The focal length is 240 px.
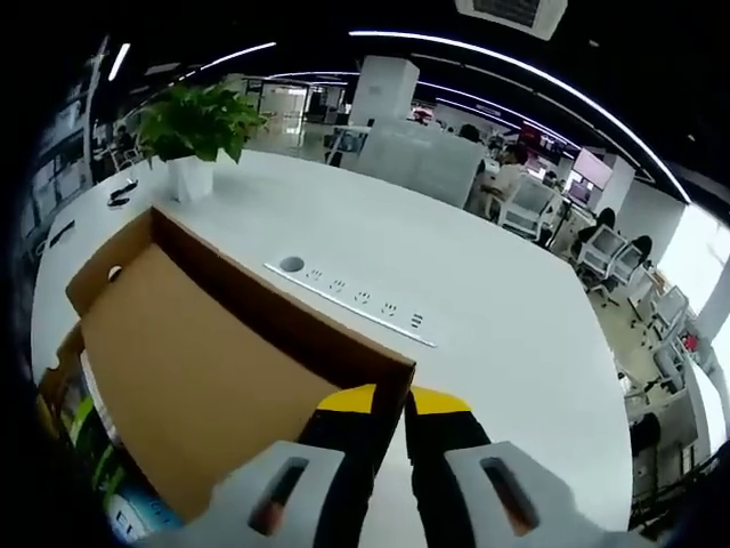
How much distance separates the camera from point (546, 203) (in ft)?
6.281

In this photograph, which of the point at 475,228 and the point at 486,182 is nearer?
the point at 475,228

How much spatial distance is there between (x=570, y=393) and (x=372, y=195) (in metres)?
0.695

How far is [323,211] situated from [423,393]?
516 mm

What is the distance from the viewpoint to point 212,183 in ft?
1.741

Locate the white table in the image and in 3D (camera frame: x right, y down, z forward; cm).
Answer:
(513,343), at (21.1, 10.4, 34.2)

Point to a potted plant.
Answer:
[200, 120]

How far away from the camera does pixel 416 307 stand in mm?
360

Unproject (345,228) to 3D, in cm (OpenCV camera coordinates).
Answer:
(-8.2, -10.5, 49.6)

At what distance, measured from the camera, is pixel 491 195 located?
217.5 cm

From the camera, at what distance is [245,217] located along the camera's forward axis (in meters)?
0.452

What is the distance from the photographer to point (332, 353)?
0.121 metres

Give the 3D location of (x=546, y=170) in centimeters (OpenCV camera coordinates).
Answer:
(215.7, -143.4, 241.7)

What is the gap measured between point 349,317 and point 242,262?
20.6cm

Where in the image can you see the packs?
(86, 445)

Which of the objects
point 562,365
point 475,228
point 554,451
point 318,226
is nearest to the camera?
point 554,451

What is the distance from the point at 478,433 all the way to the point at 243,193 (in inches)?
27.50

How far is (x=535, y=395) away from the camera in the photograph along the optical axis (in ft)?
0.871

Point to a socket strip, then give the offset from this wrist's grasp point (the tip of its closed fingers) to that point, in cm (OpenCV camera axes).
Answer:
(354, 303), offset (-5.4, -2.1, 21.1)

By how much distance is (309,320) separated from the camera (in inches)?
4.60

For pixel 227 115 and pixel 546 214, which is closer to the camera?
pixel 227 115
